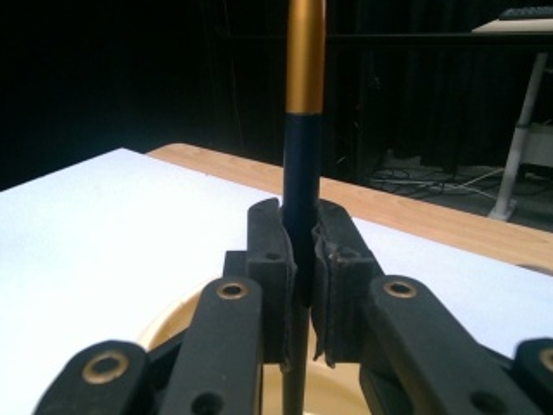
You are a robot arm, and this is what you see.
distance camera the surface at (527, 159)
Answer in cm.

Somewhere near 146.3 centimetres.

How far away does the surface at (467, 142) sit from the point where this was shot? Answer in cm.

It's 190.8 centimetres away.

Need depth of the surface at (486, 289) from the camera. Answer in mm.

Roughly 267 millimetres from the viewpoint.

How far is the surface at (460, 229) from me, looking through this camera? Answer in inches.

About 14.5 inches.

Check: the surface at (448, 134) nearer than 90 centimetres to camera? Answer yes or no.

no

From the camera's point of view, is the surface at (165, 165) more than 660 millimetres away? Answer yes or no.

no

